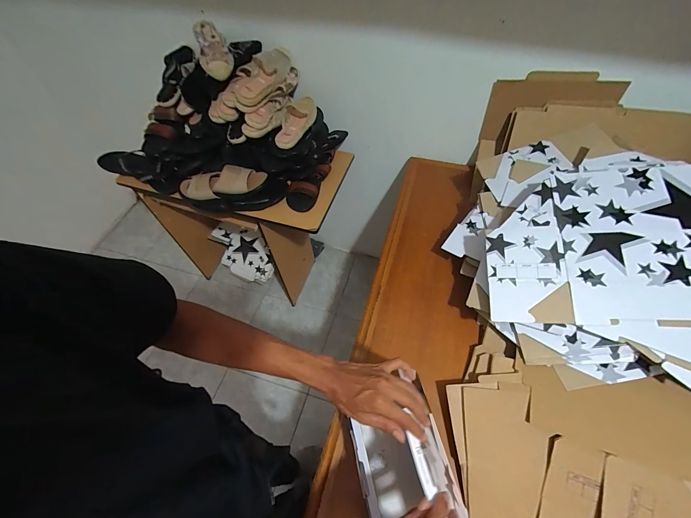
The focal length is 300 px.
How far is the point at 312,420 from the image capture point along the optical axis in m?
1.324

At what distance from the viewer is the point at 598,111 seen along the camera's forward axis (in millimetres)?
795

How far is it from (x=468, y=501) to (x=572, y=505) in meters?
0.169

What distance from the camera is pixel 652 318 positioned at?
0.544 meters

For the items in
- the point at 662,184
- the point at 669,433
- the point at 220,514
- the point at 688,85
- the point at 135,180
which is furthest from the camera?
the point at 135,180

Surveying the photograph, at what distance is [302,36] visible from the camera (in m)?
0.782

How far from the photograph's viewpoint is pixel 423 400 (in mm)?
447

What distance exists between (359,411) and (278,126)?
2.702ft

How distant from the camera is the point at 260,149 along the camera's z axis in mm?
923

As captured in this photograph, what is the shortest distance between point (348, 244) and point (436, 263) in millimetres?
909

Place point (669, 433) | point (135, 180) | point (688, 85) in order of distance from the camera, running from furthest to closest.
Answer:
point (135, 180) > point (688, 85) > point (669, 433)

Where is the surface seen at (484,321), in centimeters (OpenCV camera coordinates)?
(33.4, 15.0, 72.9)

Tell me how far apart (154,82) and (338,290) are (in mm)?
1117

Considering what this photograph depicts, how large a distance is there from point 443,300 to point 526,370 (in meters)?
0.234

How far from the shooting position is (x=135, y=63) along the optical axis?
34.95 inches

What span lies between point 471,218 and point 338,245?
1.017m

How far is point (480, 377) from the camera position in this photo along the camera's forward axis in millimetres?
629

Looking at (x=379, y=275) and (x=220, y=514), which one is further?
(x=379, y=275)

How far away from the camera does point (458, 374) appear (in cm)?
67.4

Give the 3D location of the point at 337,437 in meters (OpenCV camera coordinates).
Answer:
(-0.015, 0.365, 0.620)

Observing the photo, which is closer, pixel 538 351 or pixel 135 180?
pixel 538 351

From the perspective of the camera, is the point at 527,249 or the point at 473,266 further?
the point at 473,266

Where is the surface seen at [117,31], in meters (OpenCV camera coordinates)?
(-0.624, -0.621, 0.830)
